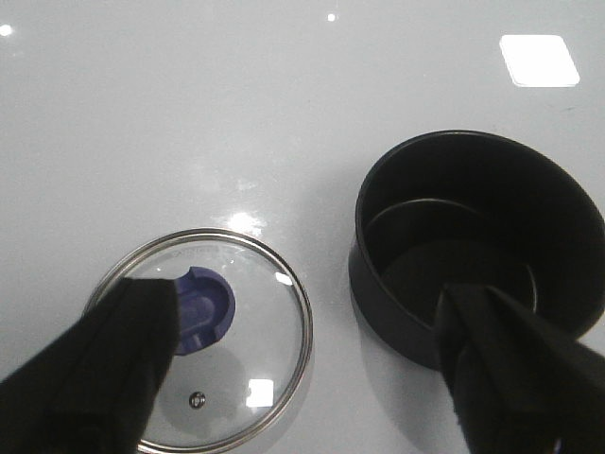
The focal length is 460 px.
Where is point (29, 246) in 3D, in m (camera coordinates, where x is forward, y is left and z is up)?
(0.385, 0.225, -0.033)

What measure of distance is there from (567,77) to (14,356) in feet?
1.943

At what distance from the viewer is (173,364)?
343 mm

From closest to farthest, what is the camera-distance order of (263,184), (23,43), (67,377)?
(67,377) < (263,184) < (23,43)

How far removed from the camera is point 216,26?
0.537 metres

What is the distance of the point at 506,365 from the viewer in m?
0.082

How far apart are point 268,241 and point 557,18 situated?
0.463m

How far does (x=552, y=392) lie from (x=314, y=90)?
17.51 inches

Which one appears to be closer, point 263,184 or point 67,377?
point 67,377

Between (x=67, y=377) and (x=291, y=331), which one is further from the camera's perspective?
(x=291, y=331)

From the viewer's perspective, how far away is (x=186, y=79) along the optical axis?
0.491 metres

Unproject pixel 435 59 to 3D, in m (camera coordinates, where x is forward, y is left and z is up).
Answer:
(0.526, -0.149, 0.165)

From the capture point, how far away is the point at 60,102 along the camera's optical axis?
46.7cm

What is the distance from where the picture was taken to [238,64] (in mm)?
507

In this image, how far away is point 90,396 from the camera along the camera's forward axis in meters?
0.071

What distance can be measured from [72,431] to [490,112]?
0.494m

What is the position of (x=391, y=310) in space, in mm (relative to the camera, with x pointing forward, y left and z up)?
(296, -56, -67)

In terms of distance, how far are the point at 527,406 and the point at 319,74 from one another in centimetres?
46.6

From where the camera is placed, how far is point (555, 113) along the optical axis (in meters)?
0.490

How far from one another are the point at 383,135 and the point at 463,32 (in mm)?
194

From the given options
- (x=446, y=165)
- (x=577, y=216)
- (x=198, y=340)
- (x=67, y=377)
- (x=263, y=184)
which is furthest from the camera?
(x=263, y=184)

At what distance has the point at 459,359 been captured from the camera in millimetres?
94
